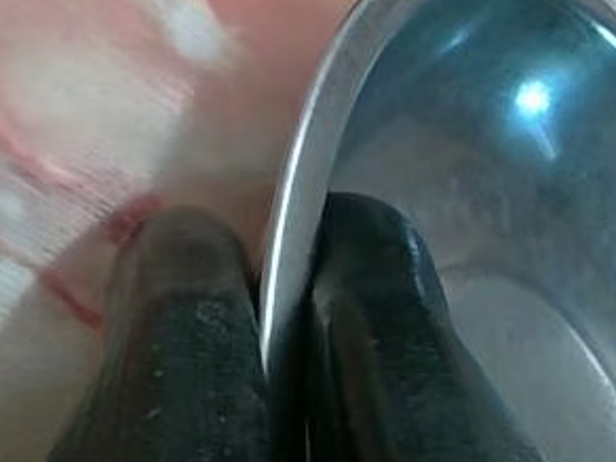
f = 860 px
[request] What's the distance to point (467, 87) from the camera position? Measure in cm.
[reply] Roughly 16.8 cm.
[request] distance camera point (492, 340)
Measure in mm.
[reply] The depth is 172 mm.
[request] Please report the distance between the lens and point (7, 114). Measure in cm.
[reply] Its depth is about 12.5 cm.
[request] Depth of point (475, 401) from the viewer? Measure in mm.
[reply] Around 66 mm.
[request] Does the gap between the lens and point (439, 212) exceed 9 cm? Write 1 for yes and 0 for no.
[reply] 1
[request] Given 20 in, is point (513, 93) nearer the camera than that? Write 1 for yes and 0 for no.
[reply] 1
